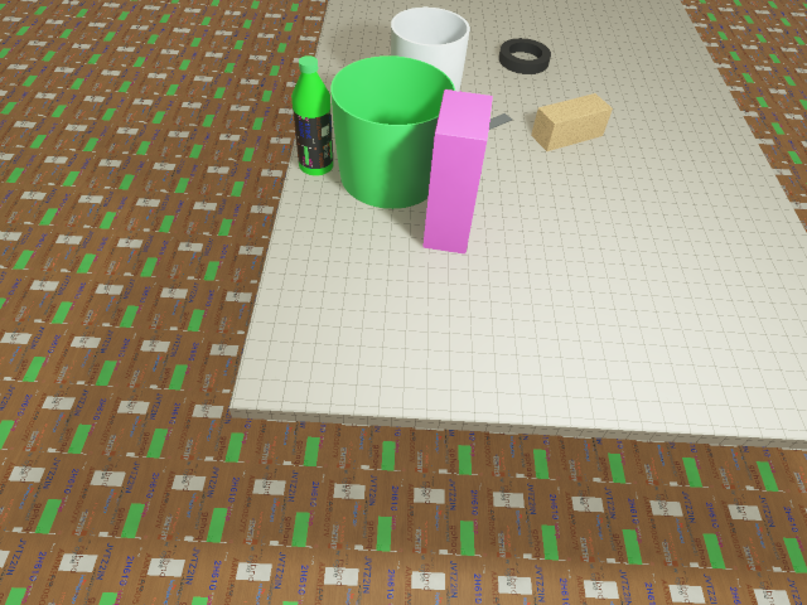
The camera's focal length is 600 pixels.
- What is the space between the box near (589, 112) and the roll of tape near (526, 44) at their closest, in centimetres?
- 19.0 centimeters.
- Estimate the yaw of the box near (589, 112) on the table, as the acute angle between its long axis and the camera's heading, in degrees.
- 61 deg.
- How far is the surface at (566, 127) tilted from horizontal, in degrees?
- 89 deg.
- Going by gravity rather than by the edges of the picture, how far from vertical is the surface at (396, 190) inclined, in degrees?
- 5 deg.
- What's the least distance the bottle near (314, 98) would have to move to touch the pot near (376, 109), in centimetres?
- 0.7 centimeters.
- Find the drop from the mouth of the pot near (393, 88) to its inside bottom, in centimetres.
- 16.8 centimeters.
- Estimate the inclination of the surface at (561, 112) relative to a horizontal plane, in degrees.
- 0 deg.
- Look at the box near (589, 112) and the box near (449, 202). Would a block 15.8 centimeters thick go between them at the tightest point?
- Yes.
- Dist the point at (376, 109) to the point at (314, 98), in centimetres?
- 15.5 centimeters.
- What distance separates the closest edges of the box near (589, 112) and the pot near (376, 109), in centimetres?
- 21.5 centimeters.
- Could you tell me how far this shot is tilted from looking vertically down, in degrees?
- 39 deg.
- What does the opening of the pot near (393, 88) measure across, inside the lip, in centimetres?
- 19.5 centimeters.
